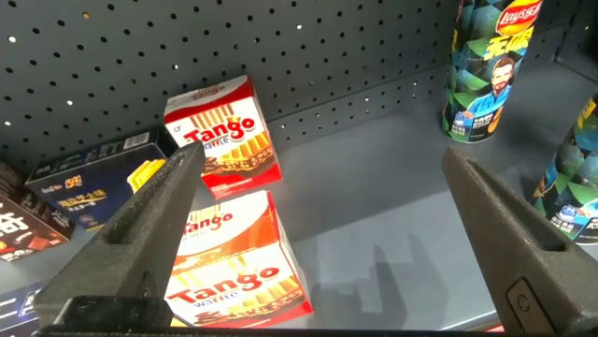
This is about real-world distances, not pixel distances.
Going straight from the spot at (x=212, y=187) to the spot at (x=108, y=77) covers 17 cm.
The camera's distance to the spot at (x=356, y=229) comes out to 35 cm.
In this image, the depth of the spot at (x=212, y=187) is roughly 40 cm.
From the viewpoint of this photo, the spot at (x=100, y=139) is 38 cm away.
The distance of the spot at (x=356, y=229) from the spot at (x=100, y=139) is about 33 cm.
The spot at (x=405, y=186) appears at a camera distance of 37 cm.
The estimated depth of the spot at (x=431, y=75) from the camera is 43 cm.
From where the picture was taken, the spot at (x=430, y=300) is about 28 cm away.
